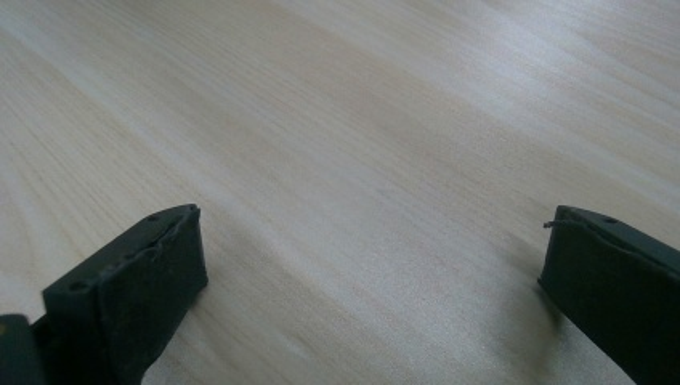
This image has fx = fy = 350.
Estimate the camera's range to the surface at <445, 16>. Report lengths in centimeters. Roughly 14.9 centimeters.
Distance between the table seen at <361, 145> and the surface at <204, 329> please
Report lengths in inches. Roughly 2.9 inches.
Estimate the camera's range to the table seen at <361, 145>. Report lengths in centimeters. Roughly 12.0 centimeters.
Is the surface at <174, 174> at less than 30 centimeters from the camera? Yes.
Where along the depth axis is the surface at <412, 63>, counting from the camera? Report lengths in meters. Roughly 0.137 meters.
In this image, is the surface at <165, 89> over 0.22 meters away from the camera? No.
